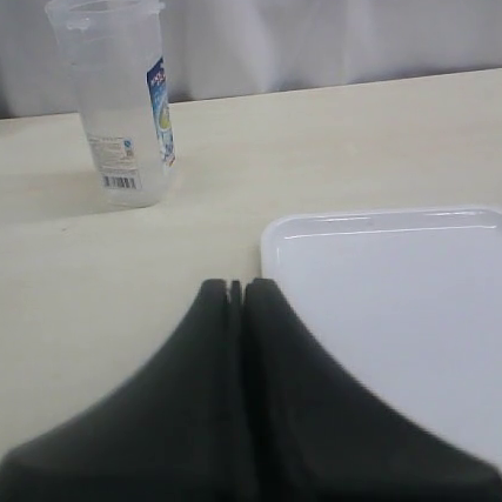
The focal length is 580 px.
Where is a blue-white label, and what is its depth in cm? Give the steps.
Pixel: (156, 75)
Endpoints: (154, 64), (167, 166)
Size in pixels = sqrt((167 - 154)**2 + (166 - 64)**2) = 103 px
Actual size ~ 8.9 cm
Depth = focal length * actual size / size in pixels = 580 * 8.9 / 103 = 50.1 cm
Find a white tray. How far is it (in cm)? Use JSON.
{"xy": [443, 307], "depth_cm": 37.4}
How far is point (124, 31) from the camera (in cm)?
41.6
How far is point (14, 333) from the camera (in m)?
0.385
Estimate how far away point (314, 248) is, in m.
0.433
